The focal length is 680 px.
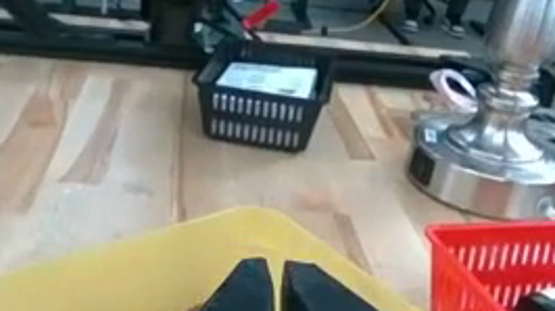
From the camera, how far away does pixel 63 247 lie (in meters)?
0.408

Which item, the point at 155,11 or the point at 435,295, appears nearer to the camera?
the point at 435,295

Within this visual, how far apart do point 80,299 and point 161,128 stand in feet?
1.026

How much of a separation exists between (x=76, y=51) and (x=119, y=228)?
0.349m

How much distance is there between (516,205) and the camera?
0.521 meters

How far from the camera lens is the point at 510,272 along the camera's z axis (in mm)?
399

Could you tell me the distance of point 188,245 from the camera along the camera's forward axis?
0.323 meters

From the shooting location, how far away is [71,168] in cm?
50.2

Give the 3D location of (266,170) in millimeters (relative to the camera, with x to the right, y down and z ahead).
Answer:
(-10, 12, 546)

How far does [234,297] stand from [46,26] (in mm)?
708

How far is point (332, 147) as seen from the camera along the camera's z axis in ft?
1.986

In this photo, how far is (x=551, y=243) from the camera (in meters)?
0.403

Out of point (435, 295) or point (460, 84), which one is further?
point (460, 84)

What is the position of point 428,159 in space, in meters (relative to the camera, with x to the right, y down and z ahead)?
(0.117, 0.004, 0.545)

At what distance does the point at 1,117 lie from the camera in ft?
1.860

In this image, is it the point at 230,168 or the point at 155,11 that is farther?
the point at 155,11

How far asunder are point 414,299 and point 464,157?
0.163 m
